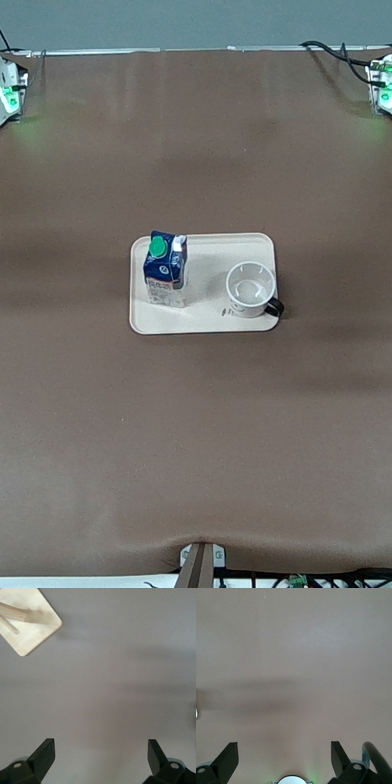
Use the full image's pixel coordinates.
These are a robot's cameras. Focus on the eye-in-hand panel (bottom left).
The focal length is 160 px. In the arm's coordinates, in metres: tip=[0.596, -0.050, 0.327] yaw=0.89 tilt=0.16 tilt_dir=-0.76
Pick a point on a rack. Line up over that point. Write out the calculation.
Rack: at (25, 622)
Going straight down, the gripper lands at: (109, 682)
Offset right in the picture ≈ -0.222 m
Offset up in the picture ≈ 0.172 m
Picture right, in the arm's axes = (cos(yaw), sin(yaw)) = (cos(0.89), sin(0.89)) = (0.629, 0.777)
Picture up, in the arm's axes = (-sin(yaw), cos(yaw)) = (-0.777, 0.629)
Move = offset right × picture right + offset up × picture up = -0.222 × (0.629, 0.777) + 0.172 × (-0.777, 0.629) = (-0.273, -0.064) m
Target = tip + move = (0.596, -0.050) + (-0.273, -0.064) = (0.323, -0.114) m
Length of the move = √((-0.273)² + (-0.064)²) = 0.280 m
Lined up already (within 0.02 m)? 0.280 ≥ 0.02, so no
